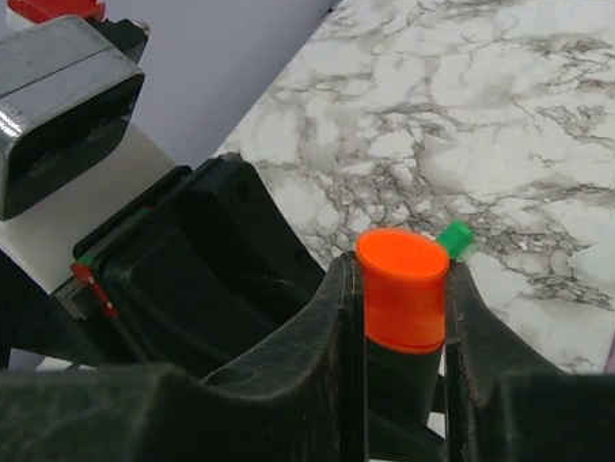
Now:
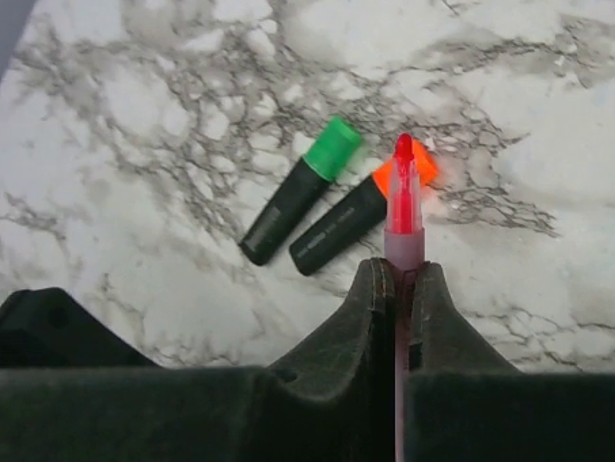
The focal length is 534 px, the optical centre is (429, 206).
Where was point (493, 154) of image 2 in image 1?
[569, 254]
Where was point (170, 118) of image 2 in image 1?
[323, 216]
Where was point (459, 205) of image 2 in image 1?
[542, 287]
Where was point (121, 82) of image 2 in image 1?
[288, 189]
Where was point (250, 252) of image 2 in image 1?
hidden
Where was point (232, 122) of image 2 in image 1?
[373, 222]
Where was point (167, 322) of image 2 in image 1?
hidden
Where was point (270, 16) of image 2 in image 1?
[412, 156]
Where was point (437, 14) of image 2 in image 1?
[534, 164]
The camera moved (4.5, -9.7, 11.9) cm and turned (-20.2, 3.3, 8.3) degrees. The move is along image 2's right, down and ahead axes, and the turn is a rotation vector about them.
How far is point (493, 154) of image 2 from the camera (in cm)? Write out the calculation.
In image 1: (569, 254)
Lens distortion: small
Without the rotation = (569, 254) rotated by (20.2, -3.3, -8.3) degrees = (533, 44)
Parallax in y = 44 - 154 = -110 px
Pixels from centre = 44 - 206 = -162 px
Depth = (focal length * move down - pixels from centre * move ahead) / parallax = (534 * (-9.7) - (-162) * 11.9) / (-110) = (-5179.8 - (-1927.8)) / (-110) = -3252 / (-110) = 29.6 cm
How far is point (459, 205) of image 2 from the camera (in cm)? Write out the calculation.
In image 1: (542, 287)
Lens distortion: small
Without the rotation = (542, 287) rotated by (20.2, -3.3, -8.3) degrees = (508, 82)
Parallax in y = 82 - 205 = -123 px
Pixels from centre = 82 - 206 = -124 px
Depth = (focal length * move down - pixels from centre * move ahead) / parallax = (534 * (-9.7) - (-124) * 11.9) / (-123) = (-5179.8 - (-1475.6)) / (-123) = -3704.2 / (-123) = 30.1 cm
